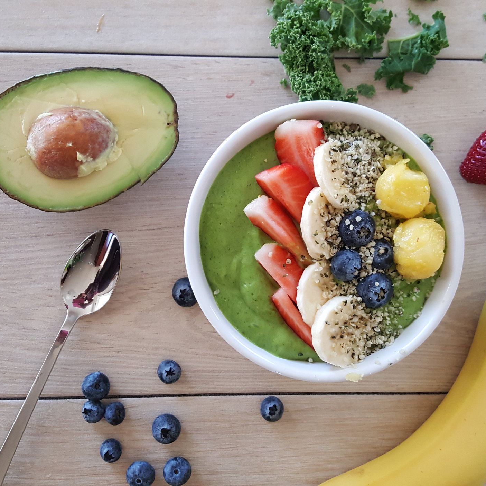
* **longest extent of the kale sprig at (413, 54):** 46 millimetres
* **the white ceramic bowl at (435, 184) width, estimated:** 141 millimetres
* **the kale sprig at (413, 54)_width:** 25 millimetres
